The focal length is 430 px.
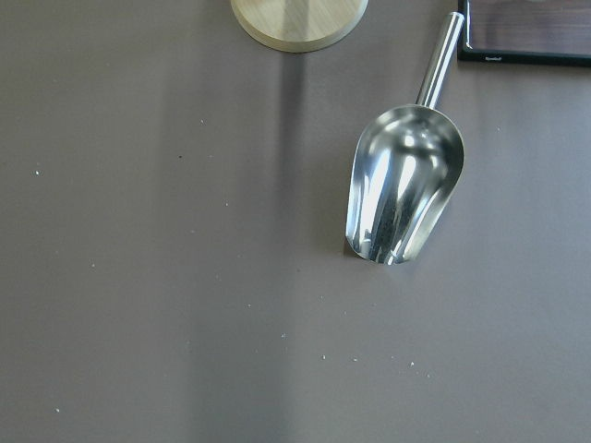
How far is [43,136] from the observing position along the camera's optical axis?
453 mm

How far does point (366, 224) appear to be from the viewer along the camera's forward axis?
413 mm

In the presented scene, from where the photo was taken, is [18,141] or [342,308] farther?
[18,141]

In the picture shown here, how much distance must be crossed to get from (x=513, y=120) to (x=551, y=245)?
134 millimetres

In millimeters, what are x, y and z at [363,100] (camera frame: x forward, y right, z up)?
(451, 72, 127)

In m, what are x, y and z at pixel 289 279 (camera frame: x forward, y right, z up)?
(0.421, -0.006, -0.059)

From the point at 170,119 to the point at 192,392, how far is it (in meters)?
0.278

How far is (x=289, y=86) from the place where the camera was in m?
0.456

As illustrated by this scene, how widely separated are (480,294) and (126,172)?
0.377 m

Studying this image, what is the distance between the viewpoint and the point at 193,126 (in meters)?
0.450

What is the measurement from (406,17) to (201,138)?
10.24 inches

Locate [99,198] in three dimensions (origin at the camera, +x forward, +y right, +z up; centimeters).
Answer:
(43.9, -20.3, 2.2)

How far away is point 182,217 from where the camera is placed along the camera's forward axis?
43.4cm

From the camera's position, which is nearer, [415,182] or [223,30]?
[415,182]

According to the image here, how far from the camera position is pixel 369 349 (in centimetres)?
40.8

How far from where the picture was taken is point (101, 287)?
42.4cm

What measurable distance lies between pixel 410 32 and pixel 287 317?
33.1cm

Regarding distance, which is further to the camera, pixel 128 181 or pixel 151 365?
pixel 128 181

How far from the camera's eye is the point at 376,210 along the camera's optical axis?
1.354 feet

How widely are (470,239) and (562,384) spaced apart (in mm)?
157

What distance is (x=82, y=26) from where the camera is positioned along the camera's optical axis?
18.65 inches
